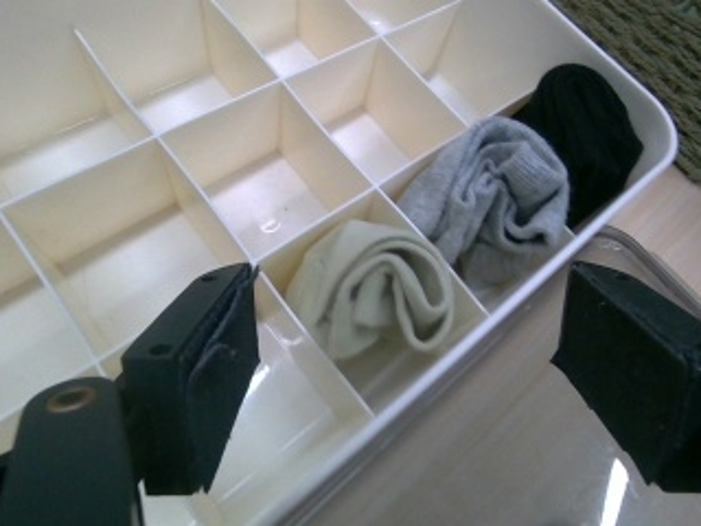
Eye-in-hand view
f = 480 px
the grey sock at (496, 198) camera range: 18 centimetres.
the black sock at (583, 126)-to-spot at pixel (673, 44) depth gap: 8 centimetres.
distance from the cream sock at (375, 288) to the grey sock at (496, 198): 7 centimetres.
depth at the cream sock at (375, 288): 15 centimetres.
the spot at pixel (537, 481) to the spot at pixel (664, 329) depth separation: 13 centimetres.
